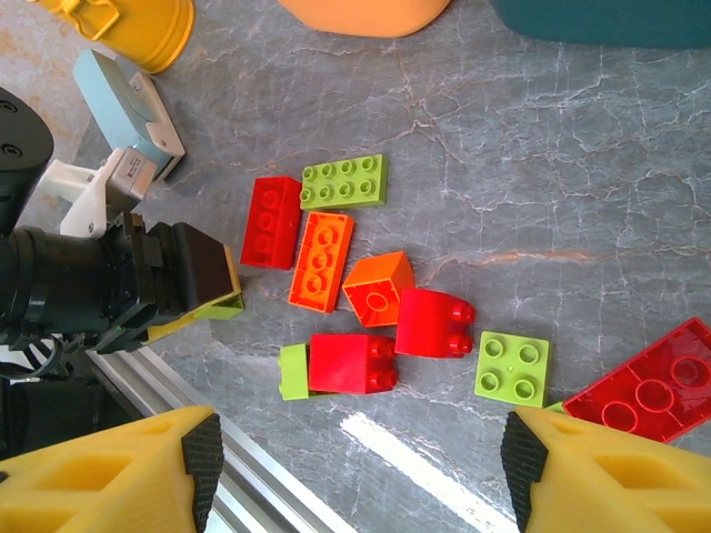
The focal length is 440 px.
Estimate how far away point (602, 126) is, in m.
0.222
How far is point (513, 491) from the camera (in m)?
0.089
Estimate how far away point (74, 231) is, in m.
0.269
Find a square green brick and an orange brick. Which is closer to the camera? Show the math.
Square green brick: pixel (512, 369), depth ≈ 20.3 cm
Orange brick: pixel (373, 285), depth ≈ 24.1 cm
Comparison: 20.3 < 24.1
Closer: square green brick
